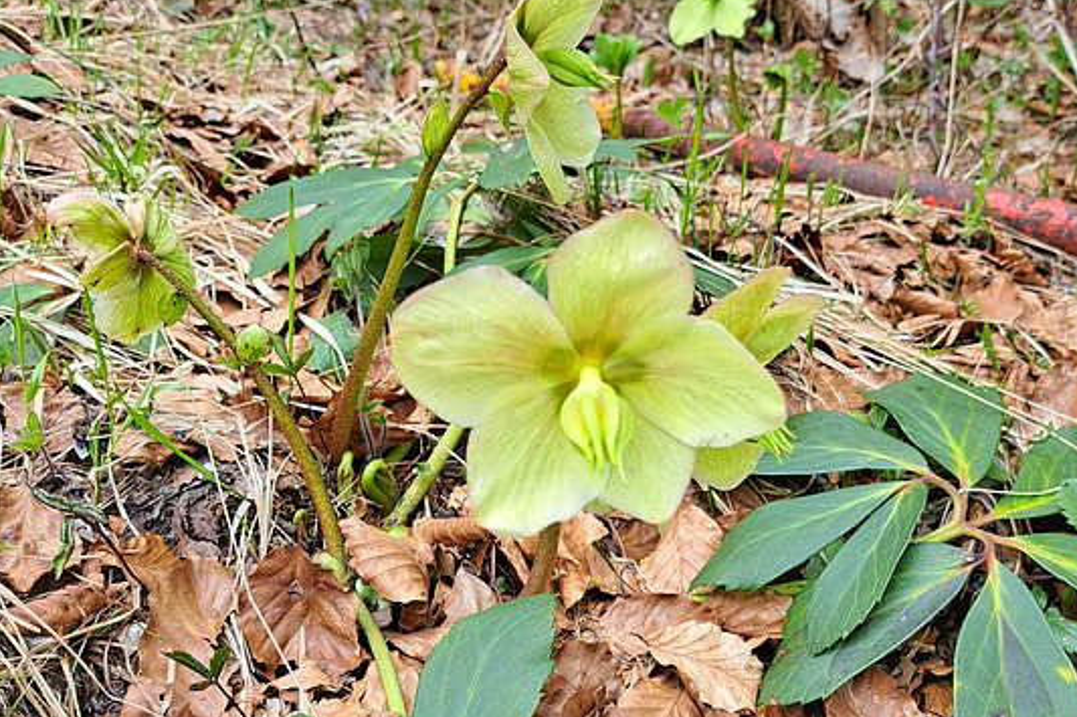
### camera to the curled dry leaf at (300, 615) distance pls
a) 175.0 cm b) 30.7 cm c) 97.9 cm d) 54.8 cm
b

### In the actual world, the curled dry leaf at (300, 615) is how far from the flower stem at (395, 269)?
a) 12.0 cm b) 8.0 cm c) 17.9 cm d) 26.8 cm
b

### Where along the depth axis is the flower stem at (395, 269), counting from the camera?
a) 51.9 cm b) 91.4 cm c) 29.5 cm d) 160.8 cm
c

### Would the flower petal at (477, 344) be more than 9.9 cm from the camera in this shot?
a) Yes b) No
a

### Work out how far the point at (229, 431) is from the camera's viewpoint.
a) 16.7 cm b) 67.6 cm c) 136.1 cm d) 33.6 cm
d

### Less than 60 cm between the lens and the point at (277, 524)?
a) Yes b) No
a

